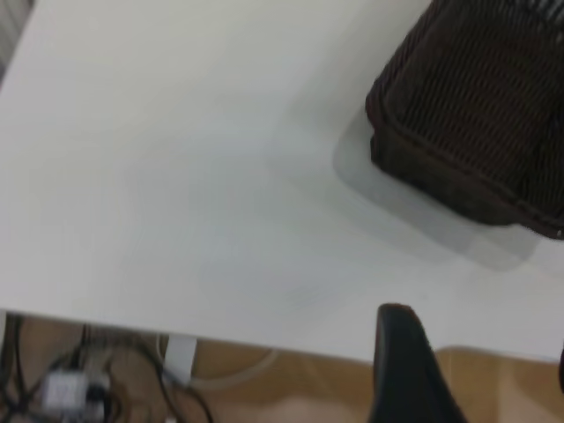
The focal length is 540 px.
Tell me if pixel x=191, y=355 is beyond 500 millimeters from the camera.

yes

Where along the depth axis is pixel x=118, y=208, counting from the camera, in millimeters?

Depth: 484 millimeters.

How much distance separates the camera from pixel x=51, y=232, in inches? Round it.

19 inches.

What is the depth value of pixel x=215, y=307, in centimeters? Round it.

Looks like 46 centimeters.

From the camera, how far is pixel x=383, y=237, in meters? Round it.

About 0.49 meters from the camera.

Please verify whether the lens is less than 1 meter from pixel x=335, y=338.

yes

